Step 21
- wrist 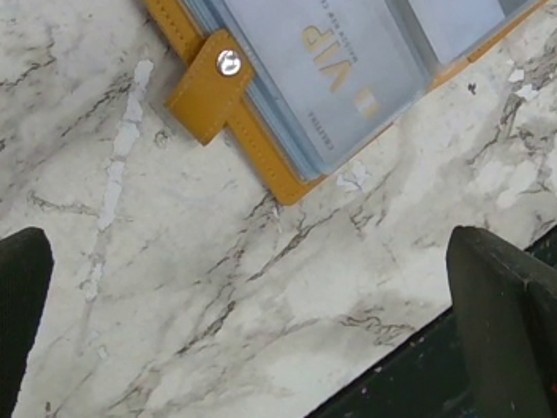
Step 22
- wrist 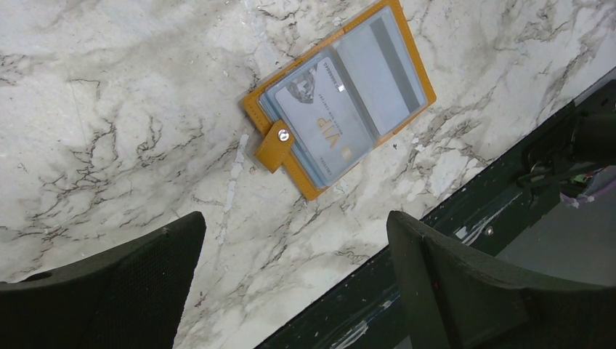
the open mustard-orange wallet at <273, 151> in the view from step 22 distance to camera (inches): 9.4
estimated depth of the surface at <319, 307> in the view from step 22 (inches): 12.3
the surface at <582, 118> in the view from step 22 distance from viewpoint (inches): 15.5
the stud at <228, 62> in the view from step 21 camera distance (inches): 9.2
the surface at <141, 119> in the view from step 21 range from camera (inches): 9.6
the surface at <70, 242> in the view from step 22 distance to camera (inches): 8.3
